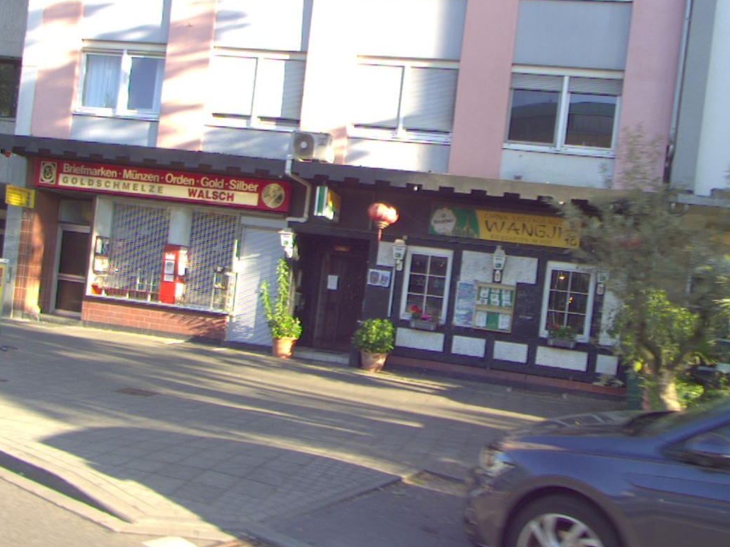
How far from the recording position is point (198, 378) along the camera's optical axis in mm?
11006

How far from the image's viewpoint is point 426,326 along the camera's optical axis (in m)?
14.0

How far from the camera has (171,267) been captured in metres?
15.7

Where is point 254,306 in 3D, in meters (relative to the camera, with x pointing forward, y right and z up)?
(15.25, -2.39, -0.70)

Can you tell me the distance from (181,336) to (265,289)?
8.11 feet

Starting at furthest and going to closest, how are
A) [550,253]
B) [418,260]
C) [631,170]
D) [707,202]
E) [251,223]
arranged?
1. [418,260]
2. [251,223]
3. [550,253]
4. [707,202]
5. [631,170]

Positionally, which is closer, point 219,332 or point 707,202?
point 707,202

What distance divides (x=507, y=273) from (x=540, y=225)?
1120 millimetres

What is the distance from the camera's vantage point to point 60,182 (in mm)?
16157

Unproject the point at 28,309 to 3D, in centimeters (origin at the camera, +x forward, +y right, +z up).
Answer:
(1647, -775, -82)

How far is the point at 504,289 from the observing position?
13826 mm

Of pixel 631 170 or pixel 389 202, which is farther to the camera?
pixel 389 202

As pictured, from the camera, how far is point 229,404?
29.8 feet

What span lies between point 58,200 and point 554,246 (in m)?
11.6

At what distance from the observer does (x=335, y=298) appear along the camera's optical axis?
15669 millimetres

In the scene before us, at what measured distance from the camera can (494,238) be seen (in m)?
14.0

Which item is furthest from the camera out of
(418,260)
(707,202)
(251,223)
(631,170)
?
(418,260)

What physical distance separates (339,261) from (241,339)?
2.72 m

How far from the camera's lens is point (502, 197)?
13013mm

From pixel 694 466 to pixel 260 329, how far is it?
41.4ft

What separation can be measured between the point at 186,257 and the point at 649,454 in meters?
13.8

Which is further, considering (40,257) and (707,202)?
(40,257)

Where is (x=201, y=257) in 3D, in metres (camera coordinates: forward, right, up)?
(15.99, -3.69, 0.32)
